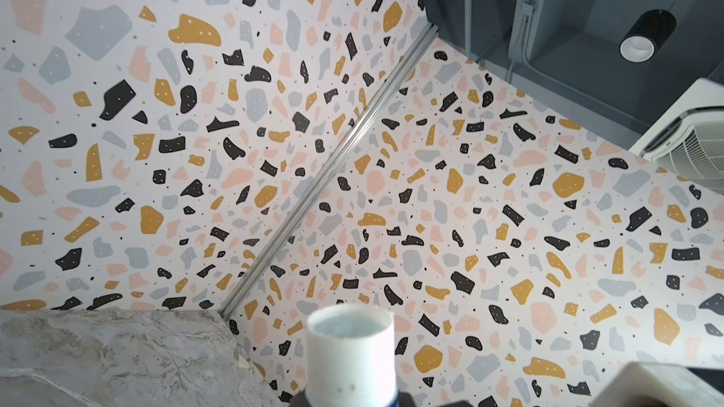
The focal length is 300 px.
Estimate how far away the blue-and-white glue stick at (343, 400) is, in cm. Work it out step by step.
Actual span ≈ 2.3 cm
Opposite edges: (307, 401), (397, 400)
Span in pixels = √((397 - 307)² + (401 - 400)²) = 90 px
Depth = focal length · actual span / span in pixels = 300 · 2.3 / 90 = 7.7 cm
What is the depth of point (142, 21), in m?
0.40
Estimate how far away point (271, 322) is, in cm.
84.3
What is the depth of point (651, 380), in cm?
9.6
